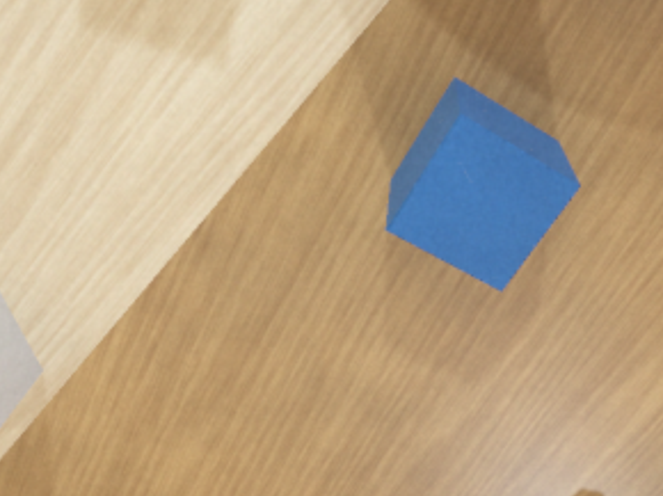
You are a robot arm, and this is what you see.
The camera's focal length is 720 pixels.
Query: Estimate, in the real 3D scene, the distance from the surface at 241,147 to the block at pixel 478,186. In m, please. Digits only.
Result: 0.066
Query: For the log: distance between the surface at 309,10 and the surface at 181,366, in m? Digits only.
Result: 0.111
Query: Tell me the distance between the camera and the block at pixel 478,186. In m, please. Digits only.
Result: 0.153
Query: Tell me how far into the scene the surface at 462,122 sits, measured from the camera. In m, please. Digits only.
Result: 0.147
Query: Range to the surface at 12,129, in m? Digits only.
Result: 0.194
Query: The surface at 241,147 vs the surface at 181,366: is the first one nearer the camera? Yes or no?
Result: yes
Query: At what distance from the camera does the surface at 145,321 appear, in m? Digits only.
Result: 0.217
